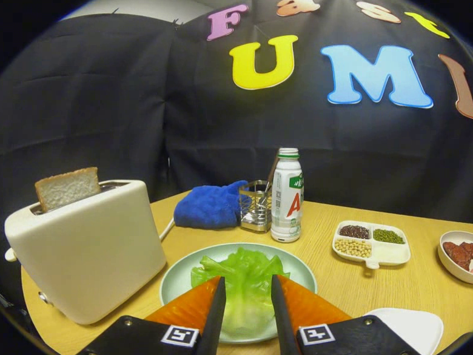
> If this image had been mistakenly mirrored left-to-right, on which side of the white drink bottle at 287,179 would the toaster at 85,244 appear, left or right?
right
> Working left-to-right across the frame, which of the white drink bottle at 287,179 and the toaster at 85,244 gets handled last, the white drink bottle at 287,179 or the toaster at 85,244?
the white drink bottle
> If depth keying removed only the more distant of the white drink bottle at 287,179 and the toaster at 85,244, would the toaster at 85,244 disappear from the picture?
no
